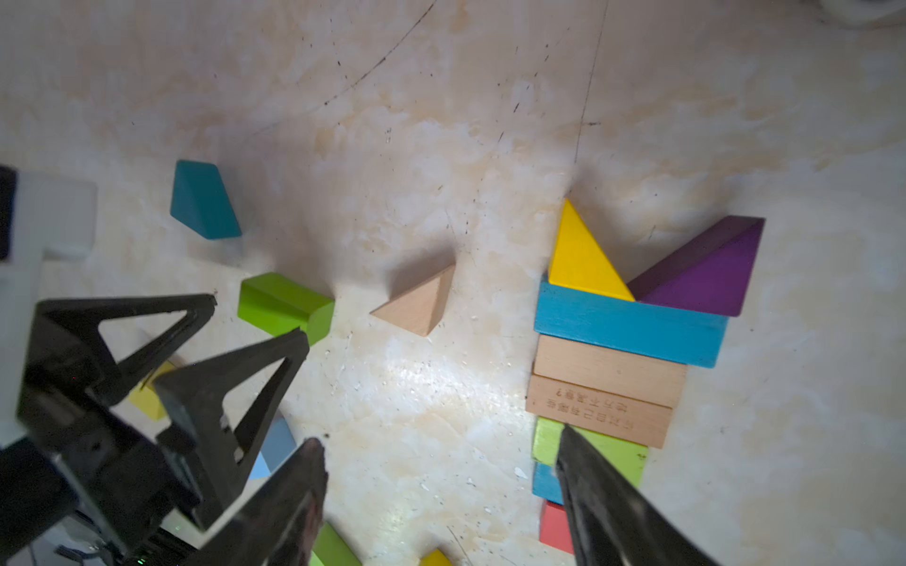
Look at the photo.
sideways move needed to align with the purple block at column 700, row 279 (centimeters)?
right: 11.9 cm
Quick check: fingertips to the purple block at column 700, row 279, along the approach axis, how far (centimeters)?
7.0 cm
